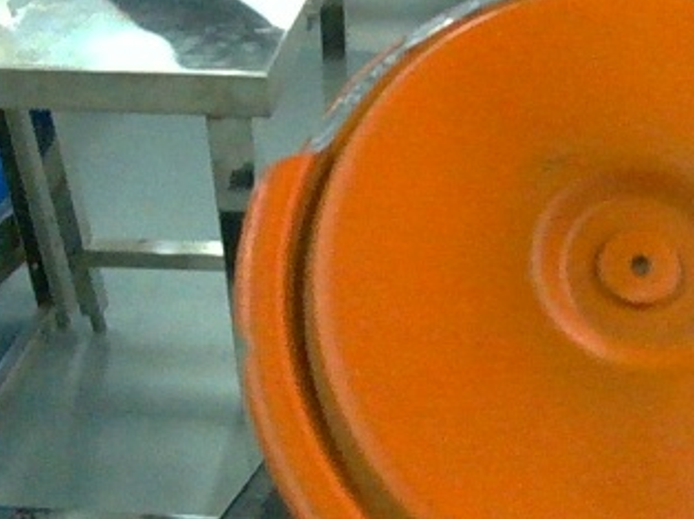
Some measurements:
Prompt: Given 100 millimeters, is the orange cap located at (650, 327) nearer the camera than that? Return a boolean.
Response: true

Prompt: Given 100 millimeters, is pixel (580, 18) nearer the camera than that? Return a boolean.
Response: true

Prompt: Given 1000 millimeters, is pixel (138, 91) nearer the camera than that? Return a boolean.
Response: true

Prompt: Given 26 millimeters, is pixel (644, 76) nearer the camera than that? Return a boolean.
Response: false

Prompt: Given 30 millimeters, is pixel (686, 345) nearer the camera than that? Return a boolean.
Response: false

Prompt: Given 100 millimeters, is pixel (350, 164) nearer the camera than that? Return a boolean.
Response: true

